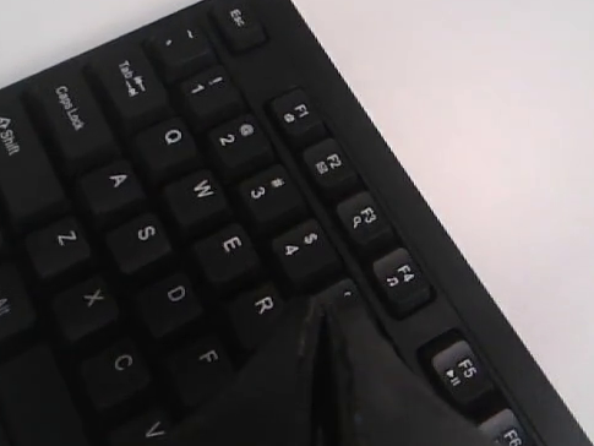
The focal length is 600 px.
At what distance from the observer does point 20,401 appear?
6.07 inches

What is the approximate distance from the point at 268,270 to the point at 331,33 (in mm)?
96

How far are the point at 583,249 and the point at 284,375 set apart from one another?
0.461 feet

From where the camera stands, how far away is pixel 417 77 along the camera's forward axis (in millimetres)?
209

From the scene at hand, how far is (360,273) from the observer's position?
16.5 centimetres

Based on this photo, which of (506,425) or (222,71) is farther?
(222,71)

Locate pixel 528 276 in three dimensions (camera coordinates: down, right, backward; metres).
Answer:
(0.017, 0.072, -0.187)

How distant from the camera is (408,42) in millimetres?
213

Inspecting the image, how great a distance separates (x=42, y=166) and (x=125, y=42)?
0.047m

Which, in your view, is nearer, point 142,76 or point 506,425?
point 506,425

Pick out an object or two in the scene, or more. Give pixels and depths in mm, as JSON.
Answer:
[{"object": "keyboard", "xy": [108, 253], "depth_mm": 165}]

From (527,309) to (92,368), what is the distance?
4.92 inches

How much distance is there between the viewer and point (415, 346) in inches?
6.28

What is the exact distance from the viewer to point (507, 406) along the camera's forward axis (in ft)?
0.500

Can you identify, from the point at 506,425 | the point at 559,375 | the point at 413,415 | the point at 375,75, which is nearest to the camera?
the point at 413,415

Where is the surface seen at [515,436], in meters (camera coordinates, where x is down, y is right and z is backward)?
(0.052, 0.053, -0.149)

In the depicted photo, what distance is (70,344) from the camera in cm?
15.8

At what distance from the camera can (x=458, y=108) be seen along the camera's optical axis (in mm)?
205
